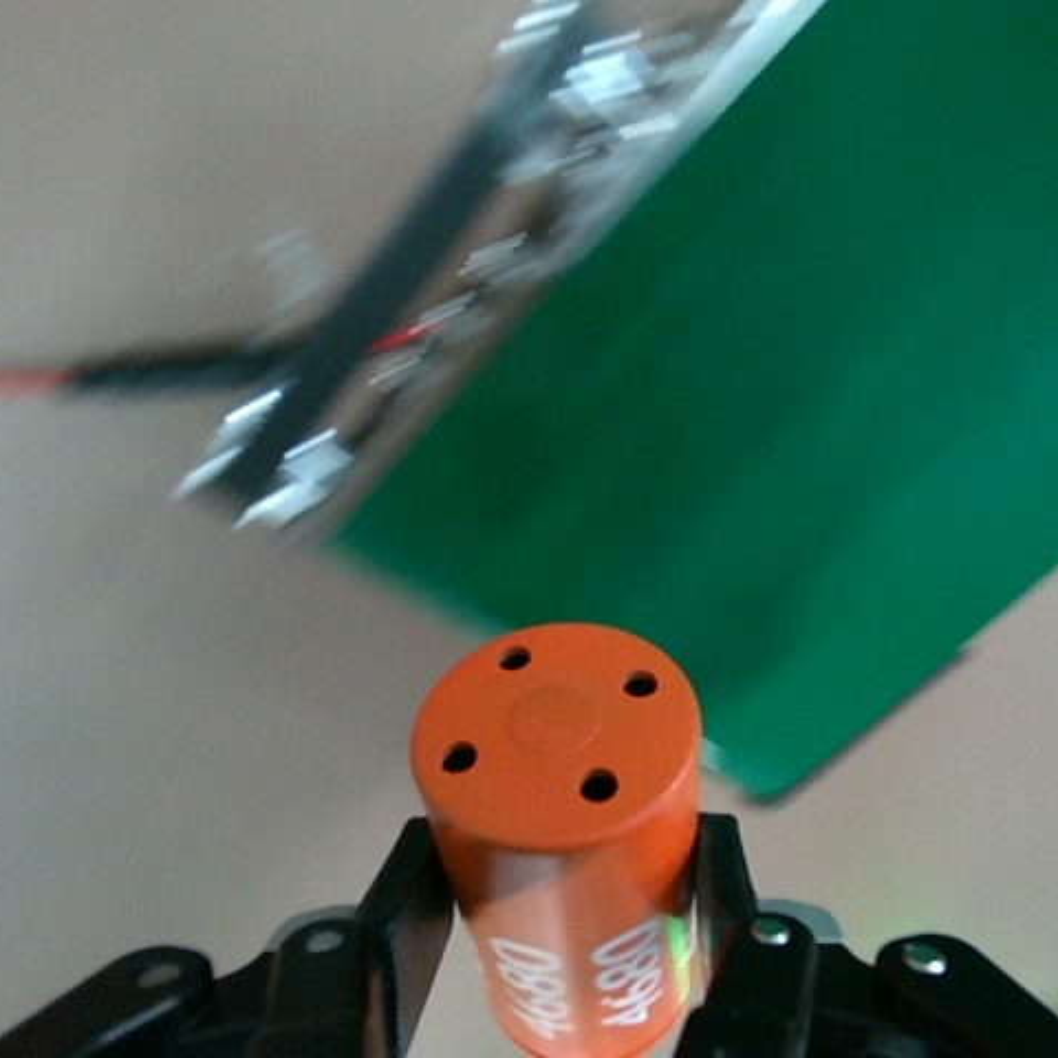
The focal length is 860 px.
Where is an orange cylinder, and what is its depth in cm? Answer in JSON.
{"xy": [558, 737], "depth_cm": 12.9}
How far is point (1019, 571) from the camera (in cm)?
21.7
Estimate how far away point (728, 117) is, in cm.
15.0
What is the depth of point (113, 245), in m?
0.20
